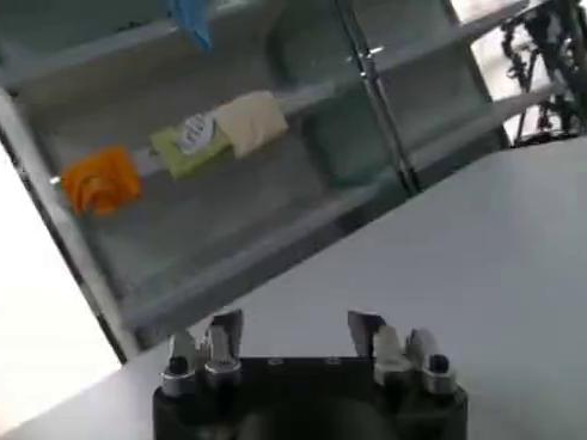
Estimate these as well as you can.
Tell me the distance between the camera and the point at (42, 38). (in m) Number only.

1.29

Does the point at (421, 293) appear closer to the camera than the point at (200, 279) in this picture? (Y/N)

Y

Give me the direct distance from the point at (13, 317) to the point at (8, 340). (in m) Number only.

0.09

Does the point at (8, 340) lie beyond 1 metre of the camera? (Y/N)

Y

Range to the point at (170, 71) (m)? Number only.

1.39

